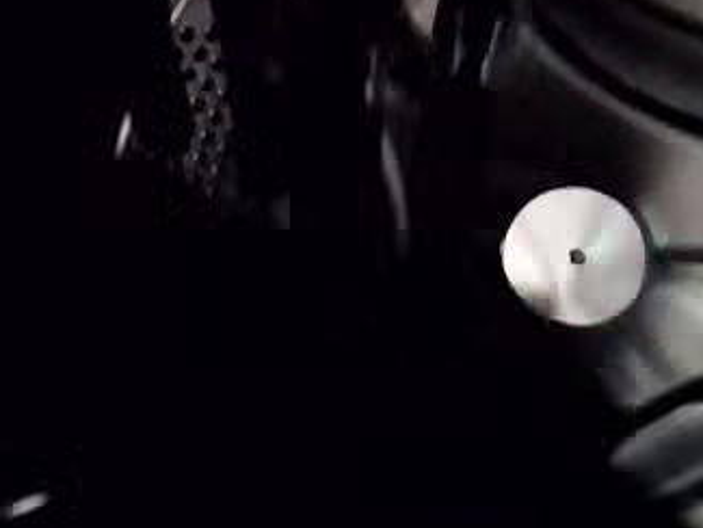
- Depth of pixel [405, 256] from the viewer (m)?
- The camera is separated from pixel [405, 256] by 0.175 m.
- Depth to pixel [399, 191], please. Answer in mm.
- Relative to the camera, pixel [399, 191] sits at a depth of 172 mm.
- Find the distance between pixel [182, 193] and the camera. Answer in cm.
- From the lens, pixel [182, 193] is about 17.1 cm away.
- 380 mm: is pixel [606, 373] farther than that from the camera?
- No.
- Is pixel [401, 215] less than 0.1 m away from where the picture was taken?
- No.
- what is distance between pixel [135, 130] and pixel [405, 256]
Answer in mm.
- Going straight from pixel [135, 130] to pixel [405, 256] covers 75 mm.
